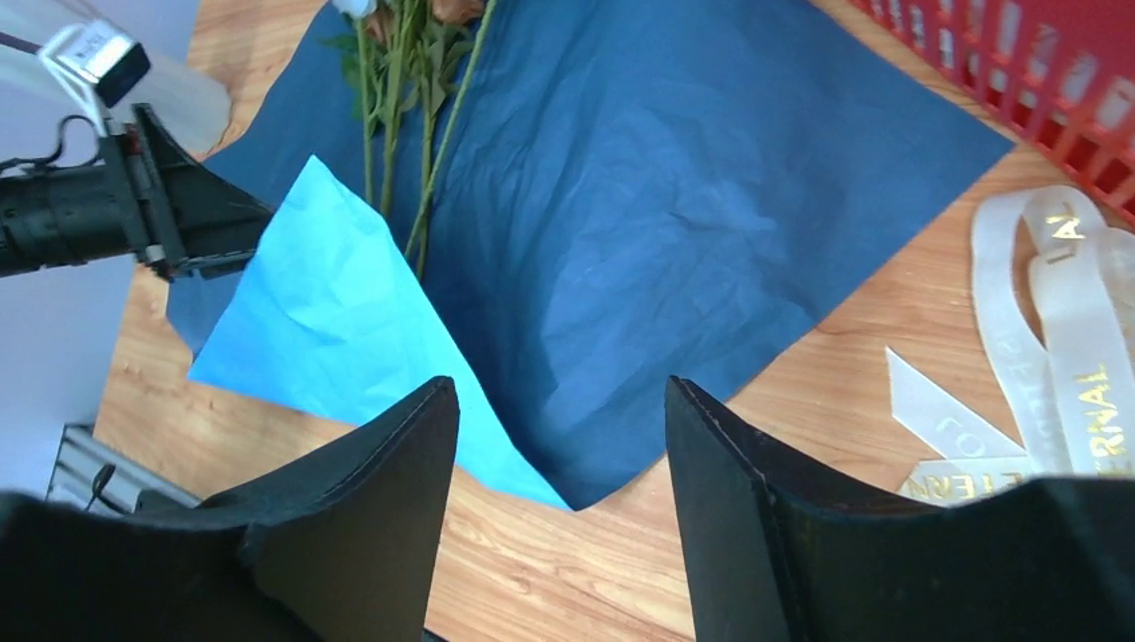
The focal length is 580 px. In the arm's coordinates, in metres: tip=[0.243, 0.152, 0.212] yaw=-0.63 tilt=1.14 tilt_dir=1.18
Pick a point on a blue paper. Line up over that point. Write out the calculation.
Blue paper: at (703, 163)
Where the gripper would land: (723, 411)
Error right in the image ≈ -0.001 m
Error up in the image ≈ 0.147 m
Image right, in the arm's axes = (cos(yaw), sin(yaw)) = (cos(-0.63), sin(-0.63)) = (0.808, -0.589)
Image up, in the arm's axes = (-sin(yaw), cos(yaw)) = (0.589, 0.808)
Move = error right × image right + error up × image up = -0.001 × (0.808, -0.589) + 0.147 × (0.589, 0.808) = (0.086, 0.119) m
Target = tip + move = (0.243, 0.152) + (0.086, 0.119) = (0.329, 0.271) m
Length of the move = √(0.086² + 0.119²) = 0.147 m
Lined up already (within 0.02 m)? 0.147 ≥ 0.02, so no
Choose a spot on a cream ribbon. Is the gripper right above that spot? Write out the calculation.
Cream ribbon: at (1066, 380)
Where the gripper would land: (723, 411)
Error right in the image ≈ 0.148 m
Error up in the image ≈ 0.008 m
Image right, in the arm's axes = (cos(yaw), sin(yaw)) = (cos(-0.63), sin(-0.63)) = (0.808, -0.589)
Image up, in the arm's axes = (-sin(yaw), cos(yaw)) = (0.589, 0.808)
Move = error right × image right + error up × image up = 0.148 × (0.808, -0.589) + 0.008 × (0.589, 0.808) = (0.124, -0.081) m
Target = tip + move = (0.243, 0.152) + (0.124, -0.081) = (0.367, 0.071) m
Length of the move = √(0.124² + (-0.081)²) = 0.148 m
Lined up (within 0.02 m)? 0.148 ≥ 0.02, so no
